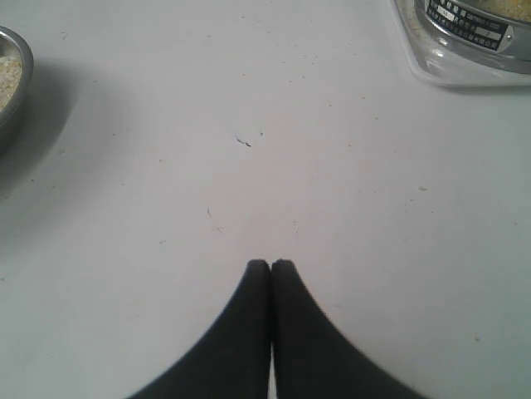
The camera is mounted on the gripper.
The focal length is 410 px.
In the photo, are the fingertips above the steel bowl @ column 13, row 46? No.
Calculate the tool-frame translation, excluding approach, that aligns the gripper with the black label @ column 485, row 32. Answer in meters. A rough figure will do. 0.18 m to the right; 0.07 m up.
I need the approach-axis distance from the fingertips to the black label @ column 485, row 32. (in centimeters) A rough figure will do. 27 cm.
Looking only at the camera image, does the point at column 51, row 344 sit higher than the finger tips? No.
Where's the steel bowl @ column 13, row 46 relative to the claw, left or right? Left.
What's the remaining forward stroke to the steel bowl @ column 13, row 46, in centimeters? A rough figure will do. 27 cm.
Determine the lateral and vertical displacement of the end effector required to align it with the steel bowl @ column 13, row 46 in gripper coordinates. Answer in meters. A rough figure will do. 0.22 m to the left; 0.06 m up.
